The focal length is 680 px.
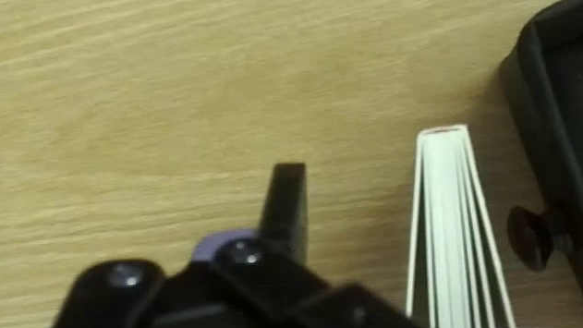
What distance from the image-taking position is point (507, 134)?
0.878ft

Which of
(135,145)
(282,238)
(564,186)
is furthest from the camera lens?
(135,145)

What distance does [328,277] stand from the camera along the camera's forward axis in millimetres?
280

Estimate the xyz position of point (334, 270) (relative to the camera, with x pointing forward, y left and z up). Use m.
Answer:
(0.280, -0.018, -0.043)

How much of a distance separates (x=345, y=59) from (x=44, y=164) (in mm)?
138

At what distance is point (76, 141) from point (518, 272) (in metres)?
0.194

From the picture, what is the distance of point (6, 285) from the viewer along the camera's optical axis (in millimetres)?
309

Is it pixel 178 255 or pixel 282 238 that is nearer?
pixel 282 238

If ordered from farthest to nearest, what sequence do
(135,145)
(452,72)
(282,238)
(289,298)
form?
(135,145), (452,72), (282,238), (289,298)

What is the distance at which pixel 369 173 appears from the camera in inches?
10.98

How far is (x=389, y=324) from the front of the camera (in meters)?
0.092

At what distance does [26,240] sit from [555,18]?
9.24 inches

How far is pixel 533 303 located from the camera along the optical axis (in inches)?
10.39

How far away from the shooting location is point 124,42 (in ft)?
0.996

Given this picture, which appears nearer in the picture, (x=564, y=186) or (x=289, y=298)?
(x=289, y=298)

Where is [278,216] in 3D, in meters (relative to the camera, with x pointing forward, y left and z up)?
(0.133, 0.002, -0.010)

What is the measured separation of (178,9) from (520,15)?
147 millimetres

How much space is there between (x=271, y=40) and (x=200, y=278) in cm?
18.5

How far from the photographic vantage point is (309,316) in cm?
9.4

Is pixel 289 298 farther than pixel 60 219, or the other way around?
pixel 60 219

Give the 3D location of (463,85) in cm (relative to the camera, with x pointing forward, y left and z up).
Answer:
(27.2, -7.1, 3.2)

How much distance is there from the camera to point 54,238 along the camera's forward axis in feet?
1.003
